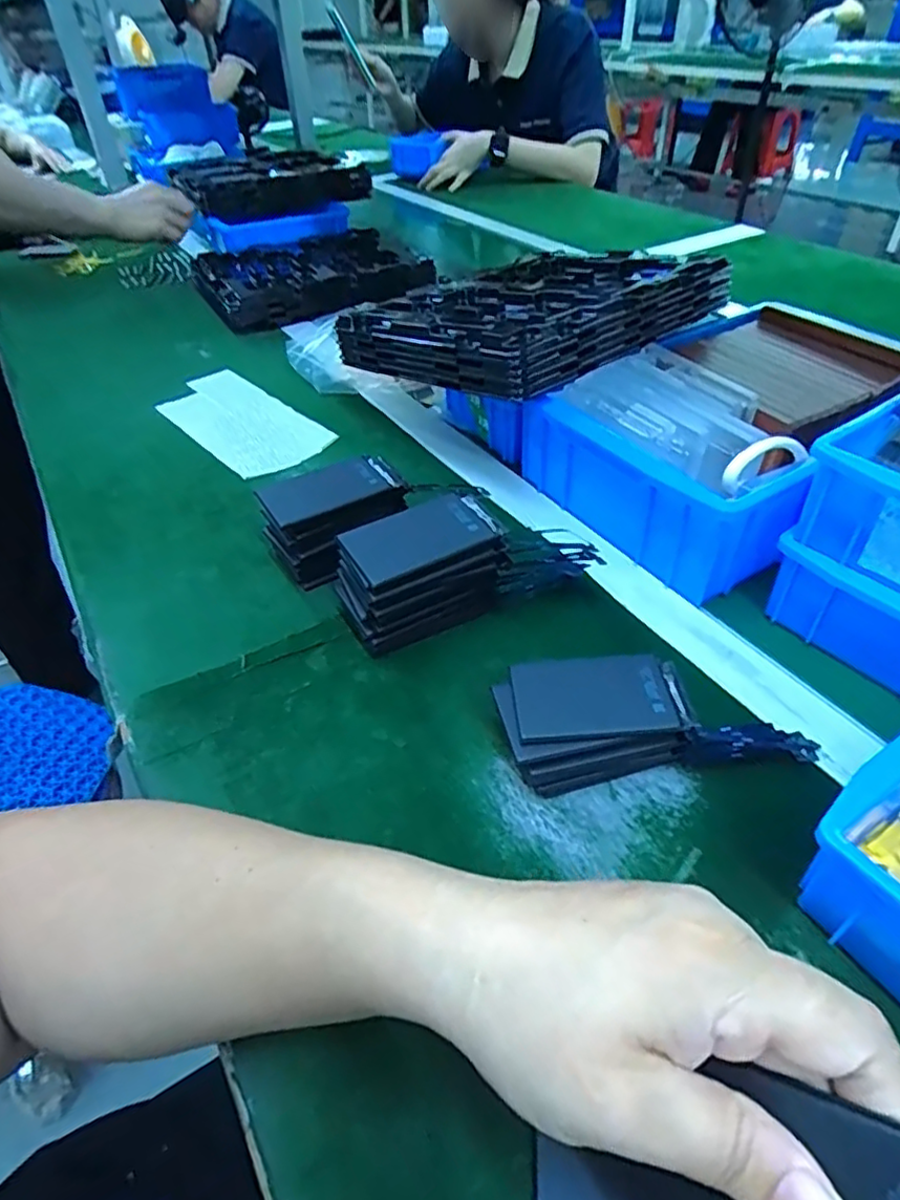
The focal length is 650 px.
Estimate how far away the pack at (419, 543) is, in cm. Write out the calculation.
Edges: (354, 568), (485, 514)
Real span ≈ 8.0 cm
Span in the image = sqrt((485 - 354)^2 + (568 - 514)^2) = 142 px
Depth = focal length * real span / span in the image = 650 * 8.0 / 142 = 36.6 cm
